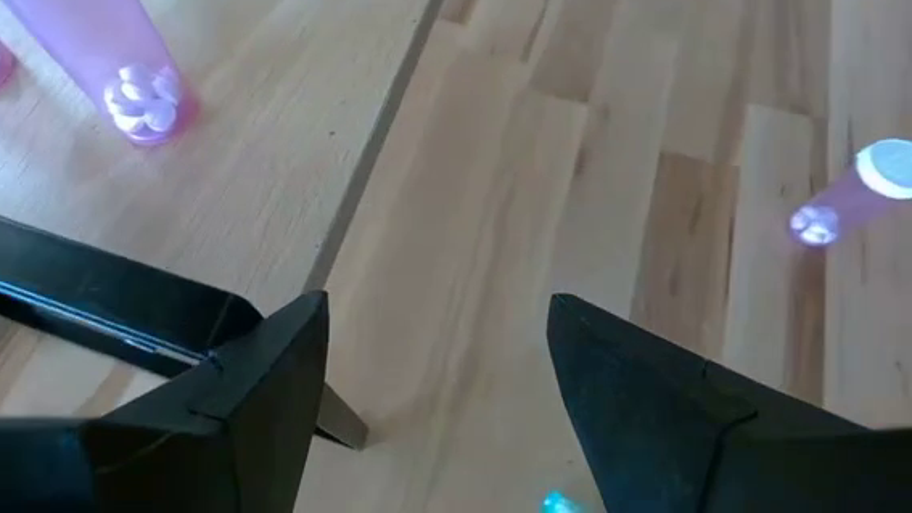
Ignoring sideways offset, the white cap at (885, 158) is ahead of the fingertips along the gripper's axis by 0.121 meters.
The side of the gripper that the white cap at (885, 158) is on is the right.
